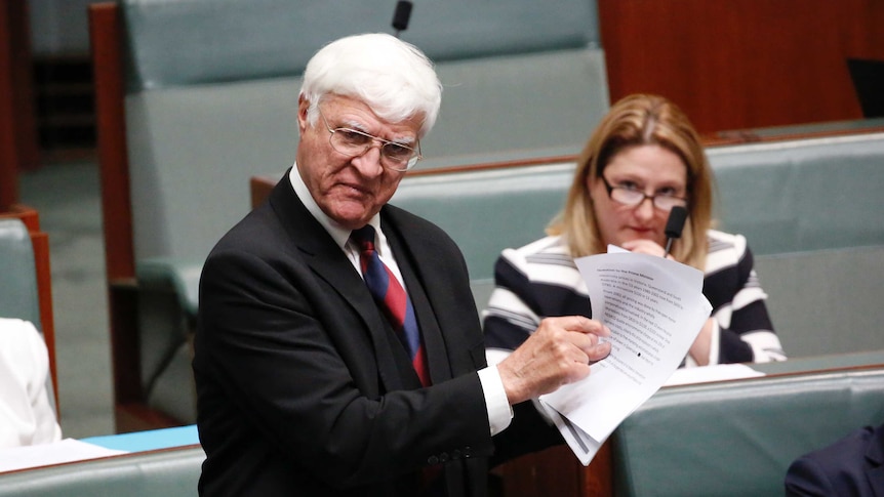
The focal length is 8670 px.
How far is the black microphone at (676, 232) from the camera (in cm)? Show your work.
Edges: (681, 205), (666, 254)
Real span parallel to the image plane: about 6.5 cm
Apparent span = sqrt((681 - 666)^2 + (254 - 205)^2) = 51 px
Distance = focal length * real span / apparent span = 8670 * 6.5 / 51 = 1105.0 cm
